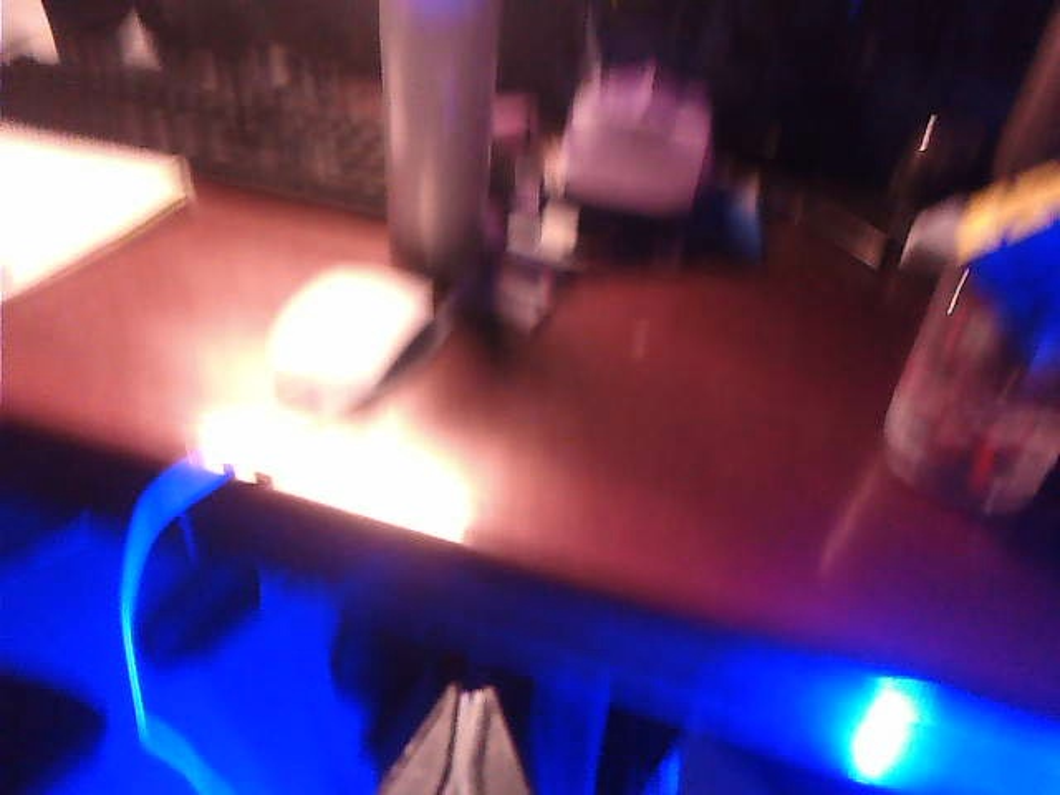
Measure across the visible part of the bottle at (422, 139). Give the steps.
Actual size ~ 6.2 cm
Endpoints: (386, 139), (489, 139)
Size in the image = 489 - 386 = 103 px
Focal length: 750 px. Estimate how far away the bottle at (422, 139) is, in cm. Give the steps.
Depth = focal length * actual size / size in the image = 750 * 6.2 / 103 = 45.1 cm
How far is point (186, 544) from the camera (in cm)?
34.2
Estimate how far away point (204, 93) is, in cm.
65.2
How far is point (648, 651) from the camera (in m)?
0.291
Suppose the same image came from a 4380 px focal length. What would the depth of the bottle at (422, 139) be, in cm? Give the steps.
Depth = focal length * actual size / size in the image = 4380 * 6.2 / 103 = 263.7 cm
